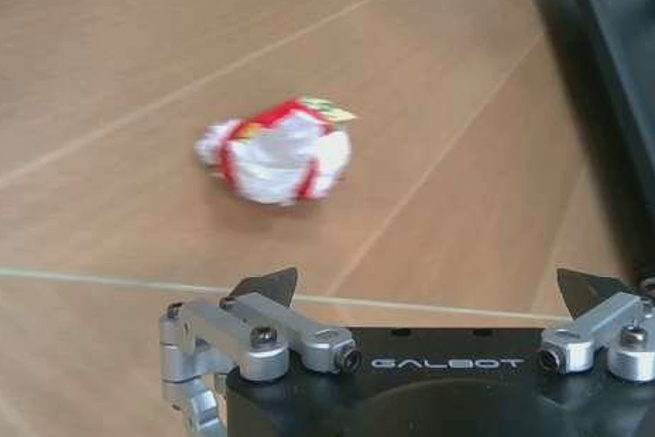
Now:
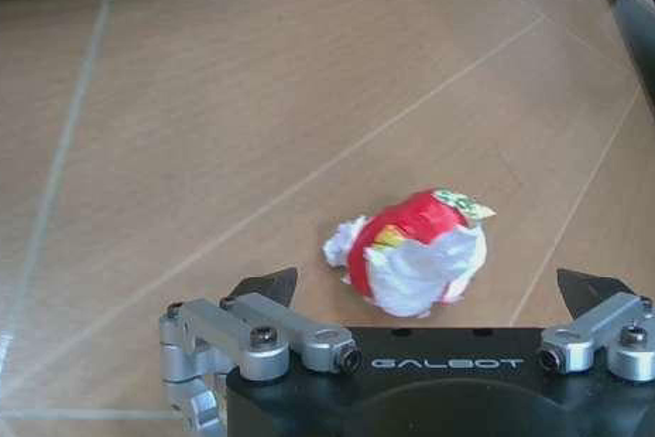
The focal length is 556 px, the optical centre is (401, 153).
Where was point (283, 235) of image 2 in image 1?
[159, 135]
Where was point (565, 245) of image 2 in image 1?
[446, 165]
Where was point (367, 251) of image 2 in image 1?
[231, 143]
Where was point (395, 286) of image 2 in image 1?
[256, 173]
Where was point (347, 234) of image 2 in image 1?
[217, 132]
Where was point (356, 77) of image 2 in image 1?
[242, 2]
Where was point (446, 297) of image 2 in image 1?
[312, 192]
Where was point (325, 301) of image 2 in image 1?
[199, 194]
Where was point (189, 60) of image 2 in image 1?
out of view
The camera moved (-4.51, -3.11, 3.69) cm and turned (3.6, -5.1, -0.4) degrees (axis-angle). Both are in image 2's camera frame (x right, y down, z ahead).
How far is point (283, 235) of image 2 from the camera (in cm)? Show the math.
Match in image 1: (159, 135)
Lens distortion: small
Corrected for the turn = (159, 135) rotated by (-3.6, 5.1, 0.4) degrees = (216, 169)
Shift in x = 216 - 283 = -67 px
Pixels from centre = 216 - 401 = -185 px
Depth = (focal length * move right - pixels from centre * move ahead) / shift = (556 * (-4.51) - (-185) * 3.69) / (-67) = (-2507.56 - (-682.65)) / (-67) = -1824.91 / (-67) = 27.2 cm
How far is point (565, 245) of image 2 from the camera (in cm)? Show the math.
Match in image 1: (446, 165)
Lens distortion: small
Corrected for the turn = (446, 165) rotated by (-3.6, 5.1, 0.4) degrees = (496, 201)
Shift in x = 496 - 565 = -69 px
Pixels from centre = 496 - 401 = 95 px
Depth = (focal length * move right - pixels from centre * move ahead) / shift = (556 * (-4.51) - 95 * 3.69) / (-69) = (-2507.56 - 350.55) / (-69) = -2858.11 / (-69) = 41.4 cm
